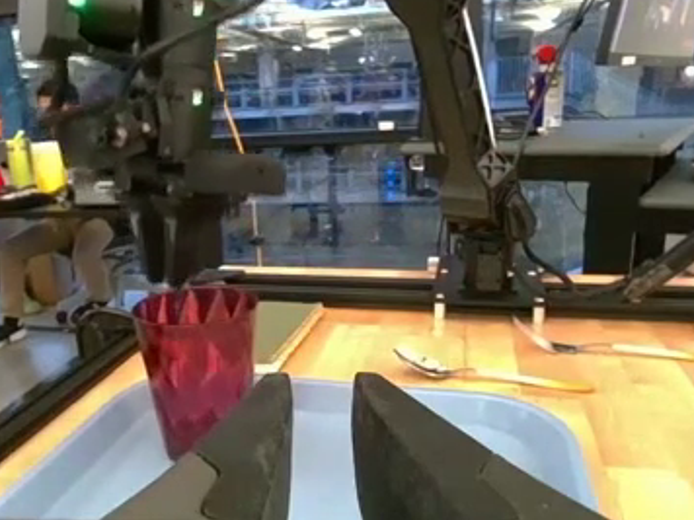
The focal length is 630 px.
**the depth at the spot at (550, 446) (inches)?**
17.9 in

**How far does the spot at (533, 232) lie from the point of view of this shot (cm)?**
75.4 cm

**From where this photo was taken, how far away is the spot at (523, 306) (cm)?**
74.3 cm

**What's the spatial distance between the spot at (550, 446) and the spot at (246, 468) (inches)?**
16.8 in

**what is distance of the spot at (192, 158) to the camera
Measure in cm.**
39.9 cm

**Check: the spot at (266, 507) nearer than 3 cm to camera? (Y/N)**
N

